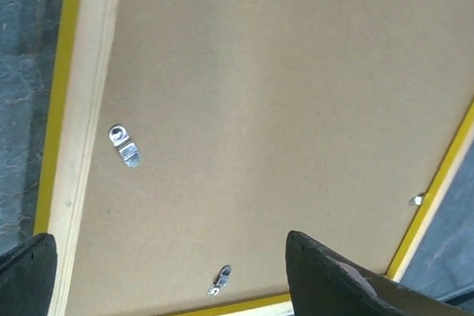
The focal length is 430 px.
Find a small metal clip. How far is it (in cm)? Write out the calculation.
Pixel: (119, 137)
Edge pixels: (112, 126), (137, 165)
Apparent size = √((137 - 112)² + (165 - 126)²) = 46 px
True size ≈ 2.3 cm
Depth = focal length × true size / apparent size = 430 × 2.3 / 46 = 21.5 cm
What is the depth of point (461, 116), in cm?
34.6
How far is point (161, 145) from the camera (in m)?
0.21
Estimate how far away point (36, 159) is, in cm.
19.2
